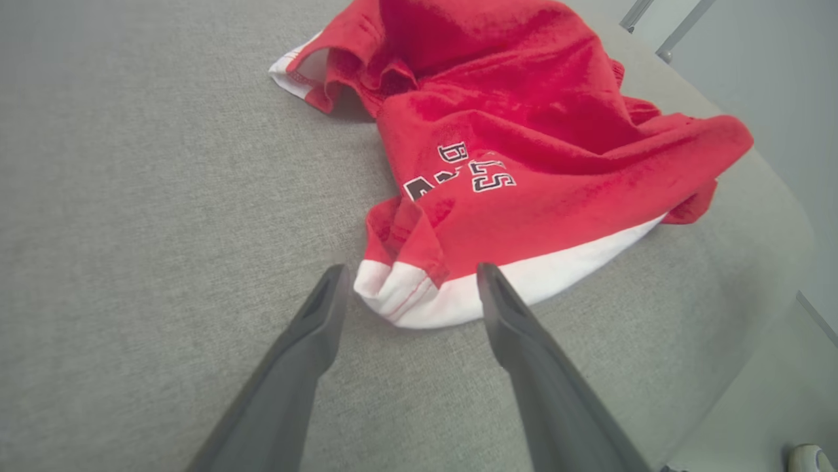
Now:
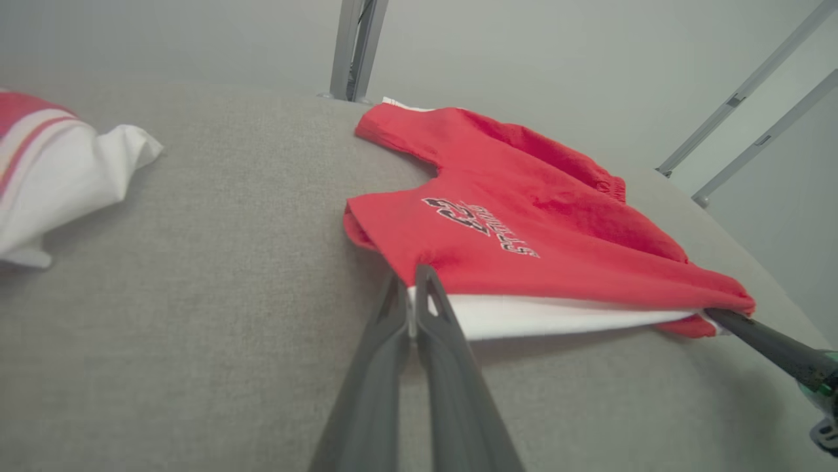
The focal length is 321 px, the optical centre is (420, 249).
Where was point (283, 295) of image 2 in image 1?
[130, 222]
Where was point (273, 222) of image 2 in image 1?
[107, 133]
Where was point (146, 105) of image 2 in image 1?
out of view
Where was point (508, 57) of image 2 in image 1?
out of view
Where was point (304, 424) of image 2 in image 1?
[181, 366]
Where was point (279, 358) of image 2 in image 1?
[136, 297]
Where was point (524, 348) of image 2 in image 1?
hidden
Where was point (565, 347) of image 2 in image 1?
hidden
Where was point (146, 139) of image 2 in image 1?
out of view
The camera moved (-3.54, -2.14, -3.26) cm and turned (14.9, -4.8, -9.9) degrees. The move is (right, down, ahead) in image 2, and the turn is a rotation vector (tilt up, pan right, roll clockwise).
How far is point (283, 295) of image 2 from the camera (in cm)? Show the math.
Match in image 1: (130, 222)
Lens distortion: too large to triangulate
Depth by eye ≈ 17.3 cm
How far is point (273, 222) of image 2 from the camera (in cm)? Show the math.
Match in image 1: (107, 133)
Lens distortion: too large to triangulate
Depth by eye ≈ 20.2 cm
